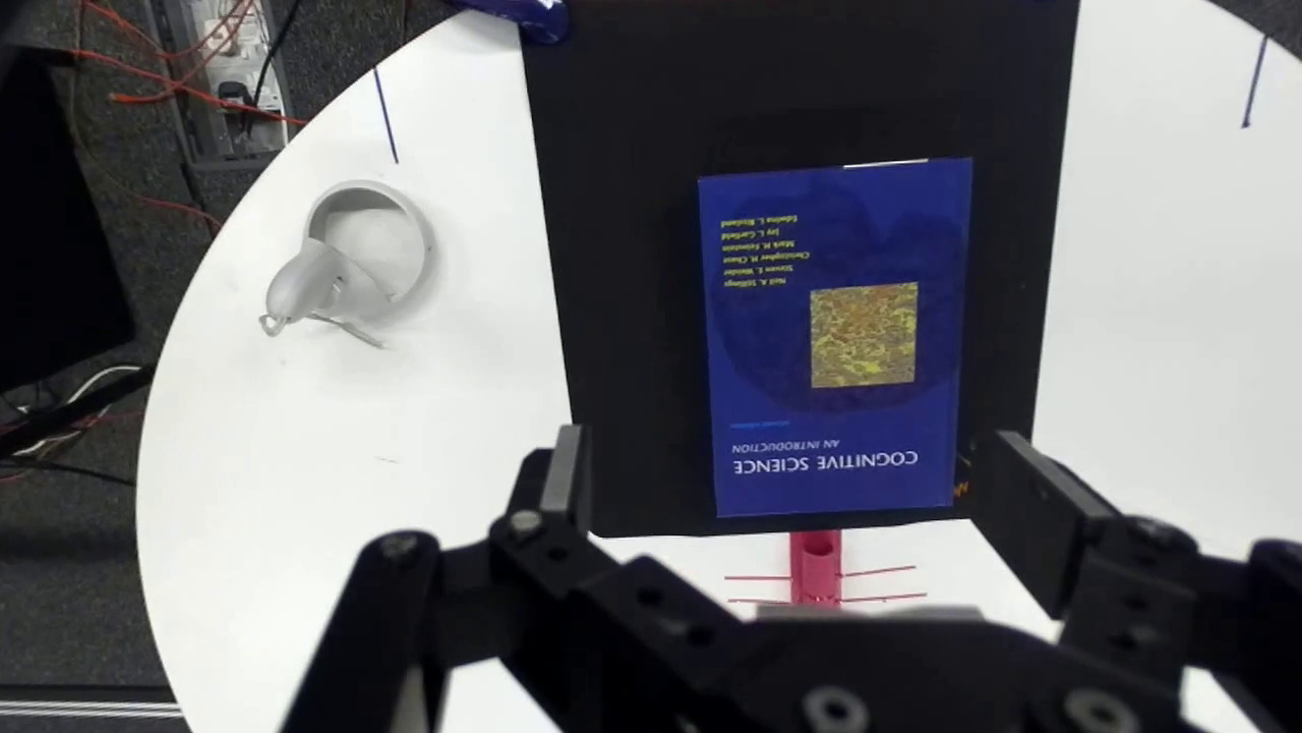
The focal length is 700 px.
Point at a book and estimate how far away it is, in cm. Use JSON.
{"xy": [834, 242], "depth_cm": 47.6}
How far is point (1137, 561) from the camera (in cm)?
10.8
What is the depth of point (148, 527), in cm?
61.7
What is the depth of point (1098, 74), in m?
0.47
